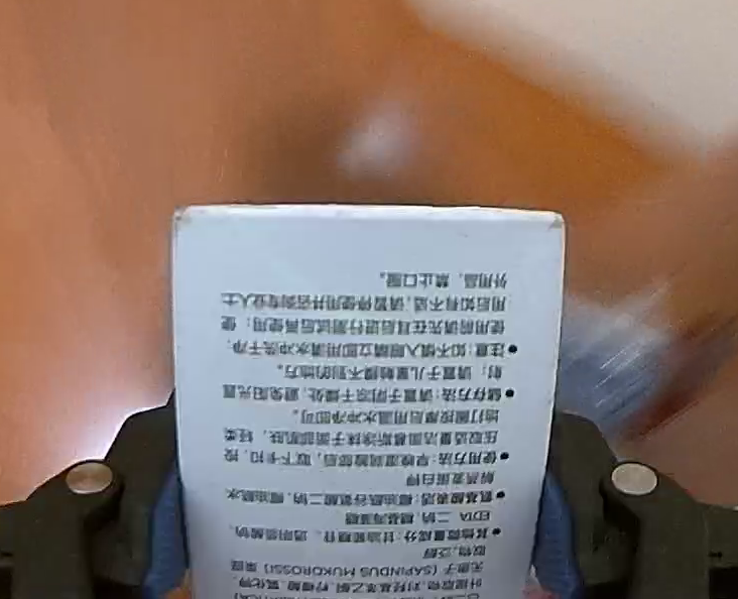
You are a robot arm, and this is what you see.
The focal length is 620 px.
Prompt: please estimate depth for the point at x=538, y=156
Answer in inches.
Response: Approx. 12.3 in.

Prompt: Which has more distance from the camera: the point at x=247, y=576 or the point at x=71, y=268?
Response: The point at x=71, y=268.

Prompt: Check which of the point at x=630, y=243 and the point at x=26, y=292 is farther from the camera.
Response: The point at x=630, y=243.

Prompt: Looking at this photo, what's the depth of the point at x=362, y=260 (inches)?
Response: Approx. 3.5 in.

Prompt: need distance the point at x=26, y=292 to the point at x=630, y=243
Answer in inches.
Response: Approx. 12.1 in.

Prompt: I'd like the distance from the camera to the point at x=497, y=393. Answer in inches.
Response: Approx. 3.6 in.

